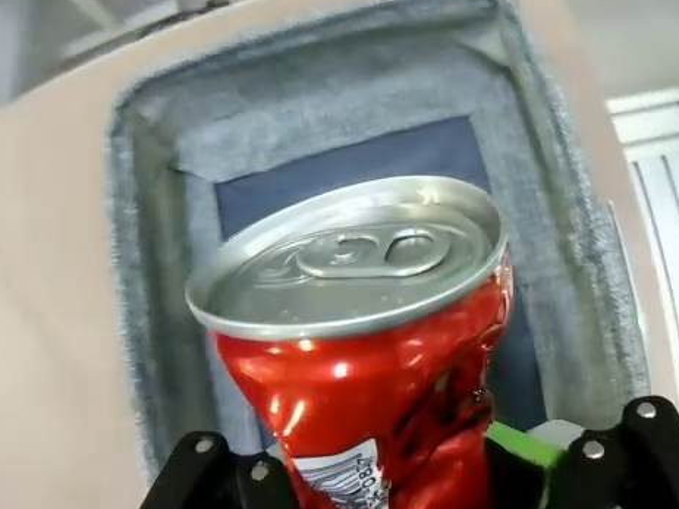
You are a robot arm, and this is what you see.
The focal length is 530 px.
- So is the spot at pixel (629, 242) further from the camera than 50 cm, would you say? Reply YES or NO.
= NO
